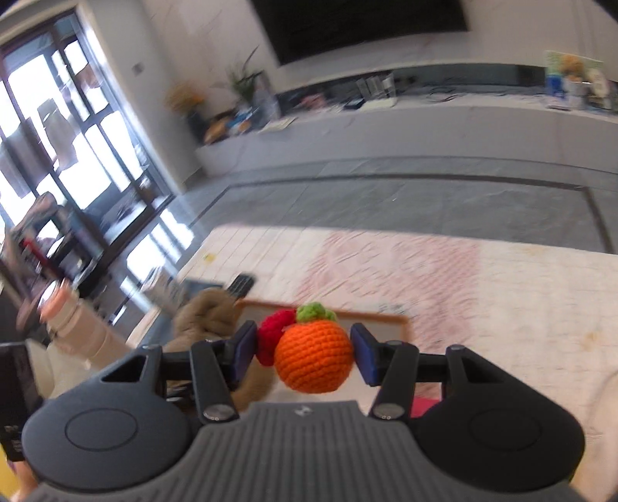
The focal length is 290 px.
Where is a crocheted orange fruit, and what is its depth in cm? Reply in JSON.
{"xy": [314, 357], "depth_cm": 11.1}
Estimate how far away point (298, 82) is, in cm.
168.3
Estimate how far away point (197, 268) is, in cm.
65.5
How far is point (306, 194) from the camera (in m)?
1.591
